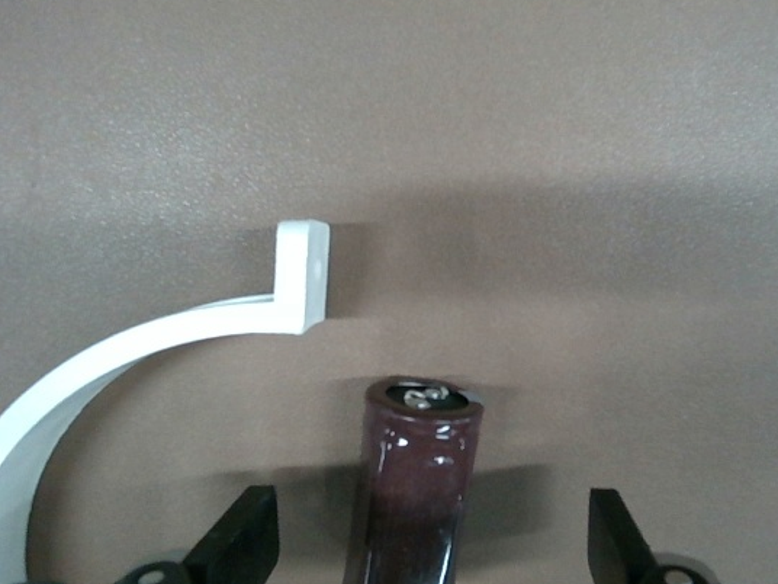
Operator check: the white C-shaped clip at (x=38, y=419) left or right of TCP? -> Left
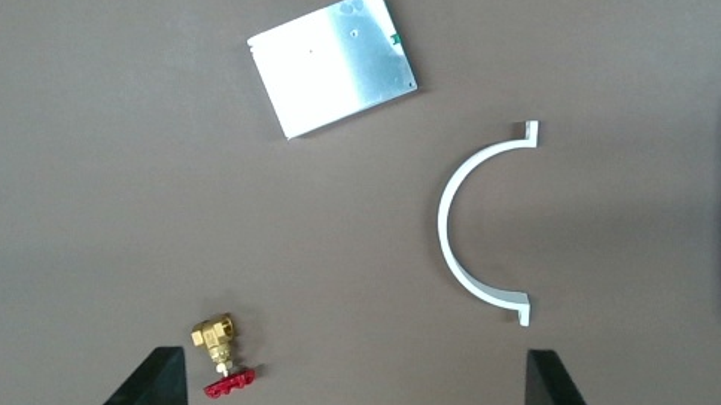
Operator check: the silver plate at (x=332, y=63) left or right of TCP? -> Left
